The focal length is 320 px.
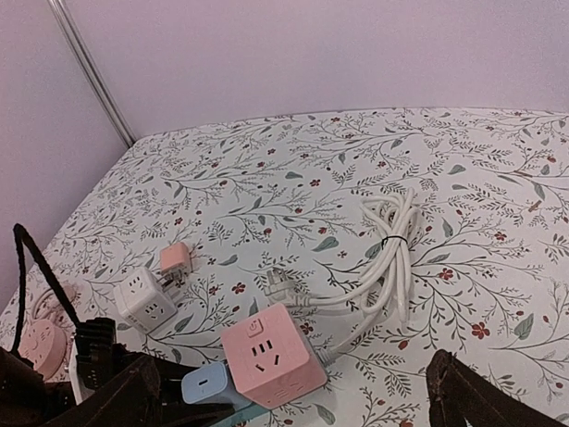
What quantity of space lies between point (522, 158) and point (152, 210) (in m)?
0.646

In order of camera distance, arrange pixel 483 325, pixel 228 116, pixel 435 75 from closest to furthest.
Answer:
pixel 483 325, pixel 435 75, pixel 228 116

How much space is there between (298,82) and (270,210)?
1.002 ft

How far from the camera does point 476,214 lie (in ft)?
1.143

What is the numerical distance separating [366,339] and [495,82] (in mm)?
509

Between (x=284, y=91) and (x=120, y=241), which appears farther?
(x=284, y=91)

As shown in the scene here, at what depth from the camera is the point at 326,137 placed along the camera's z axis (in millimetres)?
567

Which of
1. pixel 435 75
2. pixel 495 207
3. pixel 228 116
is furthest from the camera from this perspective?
pixel 228 116

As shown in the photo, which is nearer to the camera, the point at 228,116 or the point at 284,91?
the point at 284,91

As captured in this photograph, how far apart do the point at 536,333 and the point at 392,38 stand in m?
0.503

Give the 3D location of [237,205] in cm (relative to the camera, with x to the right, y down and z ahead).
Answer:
(-7.5, -1.3, 49.6)

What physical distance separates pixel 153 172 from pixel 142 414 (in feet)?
2.180

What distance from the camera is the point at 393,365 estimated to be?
0.260 m

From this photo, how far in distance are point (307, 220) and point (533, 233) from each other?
0.300m

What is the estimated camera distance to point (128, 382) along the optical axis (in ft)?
0.245

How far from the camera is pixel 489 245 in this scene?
1.025ft

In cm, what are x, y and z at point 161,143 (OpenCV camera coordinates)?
(-32.7, -18.6, 78.4)

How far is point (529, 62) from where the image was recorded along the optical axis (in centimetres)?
40.2

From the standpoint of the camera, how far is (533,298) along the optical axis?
250 mm

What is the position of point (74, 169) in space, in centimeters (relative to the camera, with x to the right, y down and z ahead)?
(-56.9, -12.0, 72.1)

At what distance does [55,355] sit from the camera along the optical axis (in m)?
0.348

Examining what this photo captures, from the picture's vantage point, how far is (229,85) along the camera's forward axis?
2.178ft

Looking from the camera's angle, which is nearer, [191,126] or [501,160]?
[501,160]
